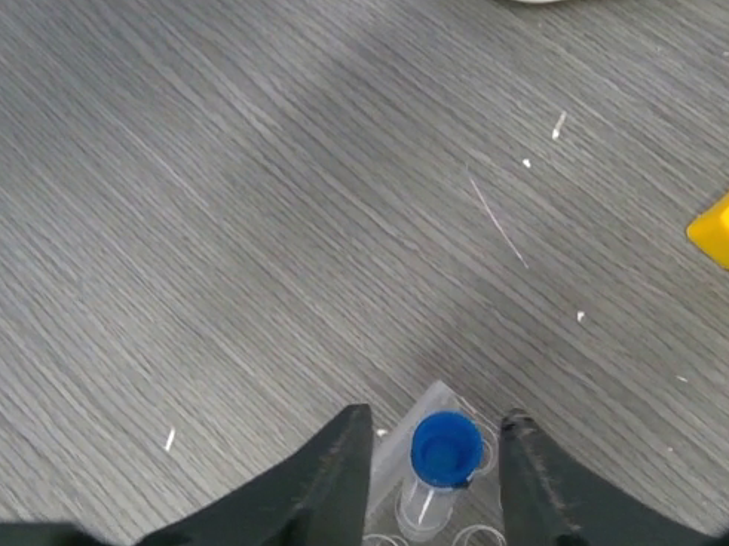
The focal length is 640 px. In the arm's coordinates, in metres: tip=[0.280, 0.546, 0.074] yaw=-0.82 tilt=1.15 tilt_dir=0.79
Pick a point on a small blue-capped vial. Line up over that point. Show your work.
Small blue-capped vial: pixel (449, 444)
Where the gripper would land: (430, 422)
Error right in the image ≈ 0.007 m
Error up in the image ≈ -0.008 m
Image right, in the arm's axes = (cos(yaw), sin(yaw)) = (cos(-0.82), sin(-0.82)) = (0.682, -0.731)
Image up, in the arm's axes = (-sin(yaw), cos(yaw)) = (0.731, 0.682)
Move = error right × image right + error up × image up = 0.007 × (0.682, -0.731) + (-0.008) × (0.731, 0.682) = (-0.001, -0.011) m
Target = tip + move = (0.280, 0.546) + (-0.001, -0.011) = (0.279, 0.535) m
Length of the move = √((-0.001)² + (-0.011)²) = 0.011 m
Already lined up (within 0.02 m)? 0.011 < 0.02, so yes
